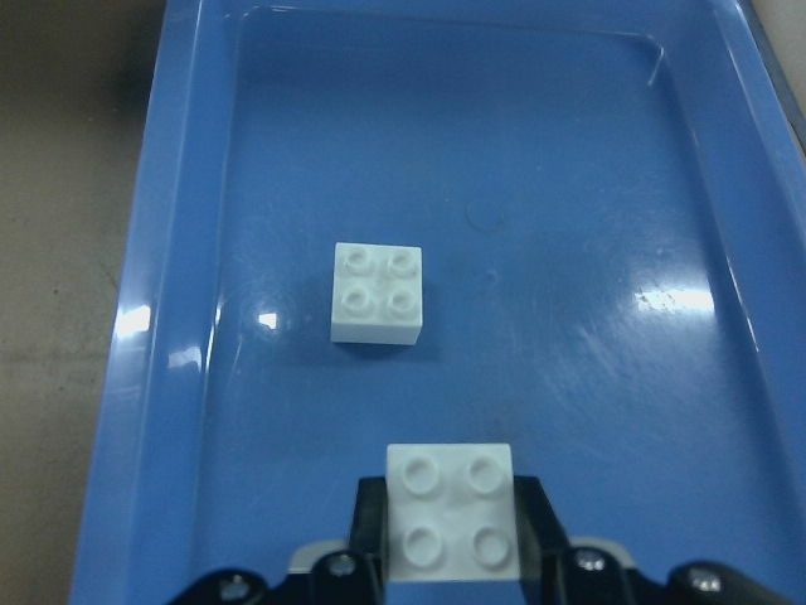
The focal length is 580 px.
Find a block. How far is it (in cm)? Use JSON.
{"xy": [375, 277], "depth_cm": 20.8}
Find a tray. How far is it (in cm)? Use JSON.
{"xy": [586, 160], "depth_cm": 26.7}
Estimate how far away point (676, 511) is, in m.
0.207
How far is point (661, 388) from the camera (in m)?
0.225
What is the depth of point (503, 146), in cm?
26.5
